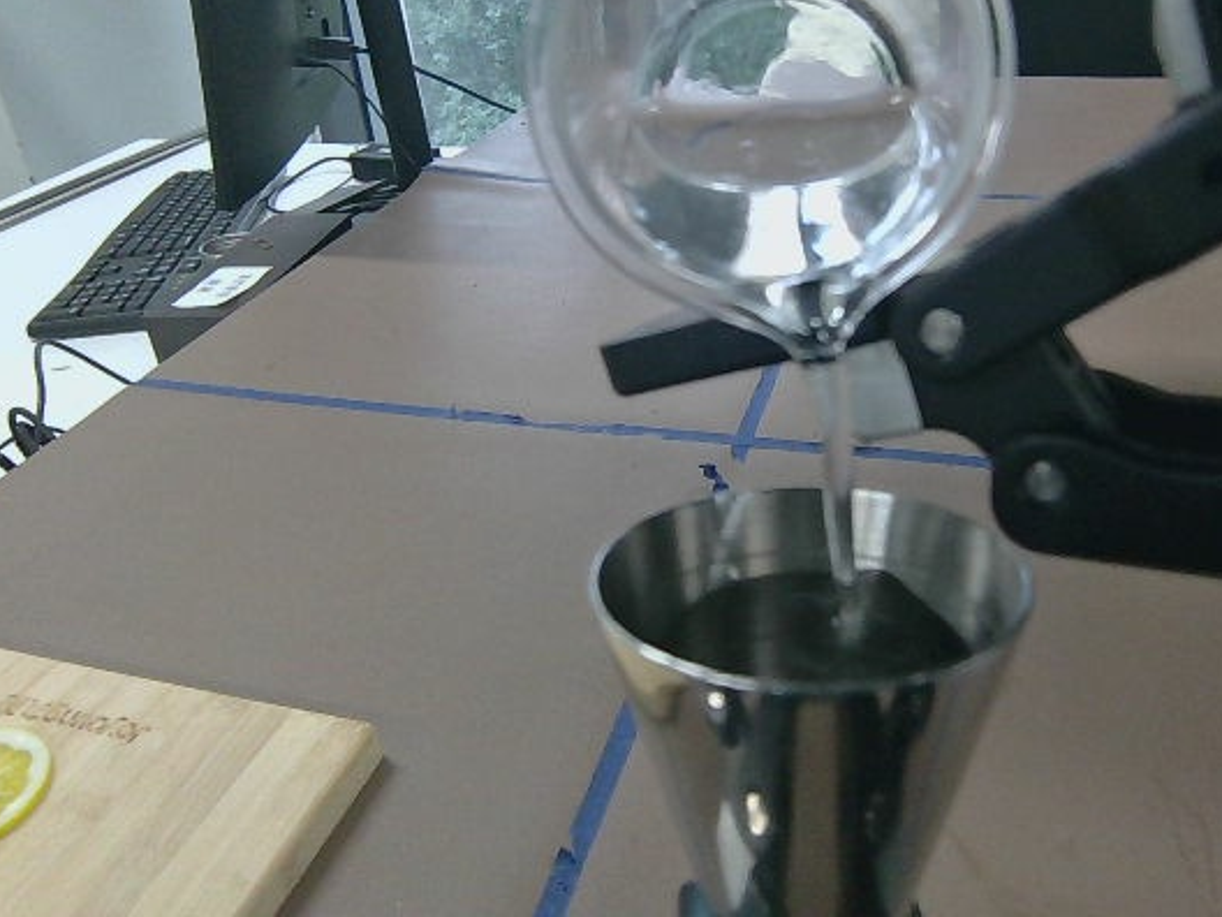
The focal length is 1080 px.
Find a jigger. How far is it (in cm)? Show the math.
Position in the image: (806, 788)
Edge pixels: (632, 702), (989, 702)
Apparent size = 989 - 632 = 357 px
Physical size ≈ 3.6 cm
Distance = focal length * physical size / apparent size = 1080 * 3.6 / 357 = 10.9 cm
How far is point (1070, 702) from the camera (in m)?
0.42
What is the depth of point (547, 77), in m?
0.12
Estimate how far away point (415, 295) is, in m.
0.79
